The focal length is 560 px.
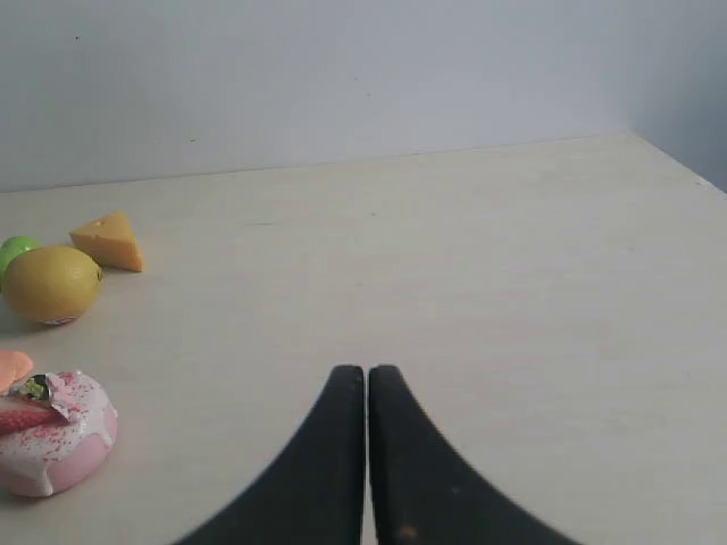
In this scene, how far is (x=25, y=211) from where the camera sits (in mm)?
620

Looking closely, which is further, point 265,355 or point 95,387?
point 265,355

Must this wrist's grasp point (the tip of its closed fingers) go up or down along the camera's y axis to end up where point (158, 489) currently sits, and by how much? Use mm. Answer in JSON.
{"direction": "down", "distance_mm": 99}

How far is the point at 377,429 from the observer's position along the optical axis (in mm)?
89

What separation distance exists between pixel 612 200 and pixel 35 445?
20.80 inches

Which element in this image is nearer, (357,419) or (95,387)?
(357,419)

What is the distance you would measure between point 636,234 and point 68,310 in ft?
1.586

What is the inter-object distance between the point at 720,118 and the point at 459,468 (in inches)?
31.63

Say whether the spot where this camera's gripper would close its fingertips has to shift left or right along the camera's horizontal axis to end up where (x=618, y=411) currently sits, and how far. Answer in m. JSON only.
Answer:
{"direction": "right", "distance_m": 0.155}

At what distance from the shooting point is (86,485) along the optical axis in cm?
31.8

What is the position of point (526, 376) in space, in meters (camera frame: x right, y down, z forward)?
(0.109, 0.083, 0.371)

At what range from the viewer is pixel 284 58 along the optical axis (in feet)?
2.018

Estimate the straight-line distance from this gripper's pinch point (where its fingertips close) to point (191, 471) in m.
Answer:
0.243

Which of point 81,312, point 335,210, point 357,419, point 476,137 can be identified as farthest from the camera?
point 476,137

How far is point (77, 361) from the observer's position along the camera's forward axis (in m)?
0.406

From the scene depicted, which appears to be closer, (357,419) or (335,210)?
(357,419)

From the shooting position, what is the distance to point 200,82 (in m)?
0.620

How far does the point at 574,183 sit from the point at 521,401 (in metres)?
0.332

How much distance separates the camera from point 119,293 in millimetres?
476

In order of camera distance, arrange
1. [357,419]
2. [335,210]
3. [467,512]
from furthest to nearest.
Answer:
[335,210] > [357,419] > [467,512]

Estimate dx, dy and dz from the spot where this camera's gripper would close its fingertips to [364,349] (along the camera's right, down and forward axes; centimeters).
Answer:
(0.0, 3.7, 28.1)

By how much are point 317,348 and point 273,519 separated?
343 mm

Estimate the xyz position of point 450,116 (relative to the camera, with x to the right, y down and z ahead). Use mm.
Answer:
(106, -162, 674)

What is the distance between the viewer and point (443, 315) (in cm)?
43.0

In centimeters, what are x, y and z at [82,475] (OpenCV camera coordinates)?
(-15.5, 12.5, 31.4)

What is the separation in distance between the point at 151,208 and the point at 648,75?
595 millimetres

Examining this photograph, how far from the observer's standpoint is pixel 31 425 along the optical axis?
301mm
